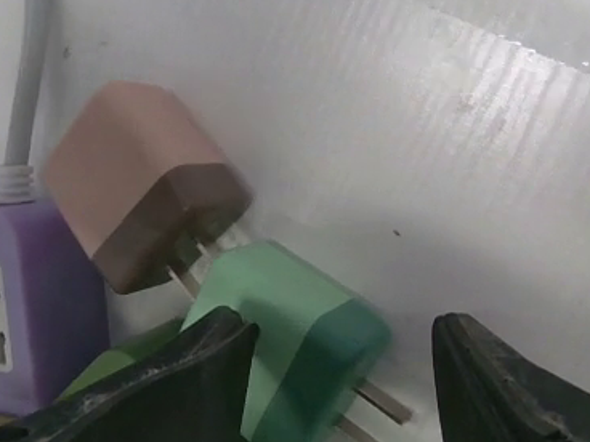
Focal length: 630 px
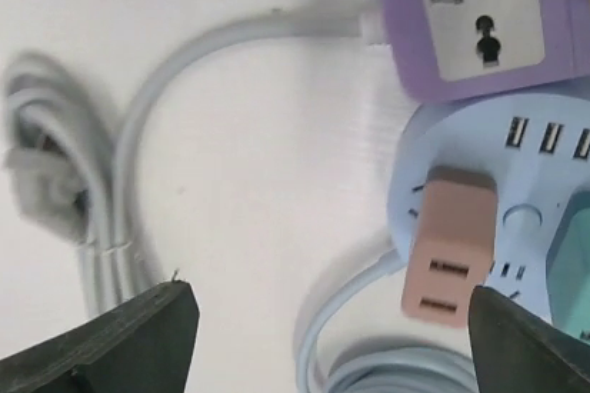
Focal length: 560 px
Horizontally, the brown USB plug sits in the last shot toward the right.
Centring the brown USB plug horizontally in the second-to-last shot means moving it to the right.
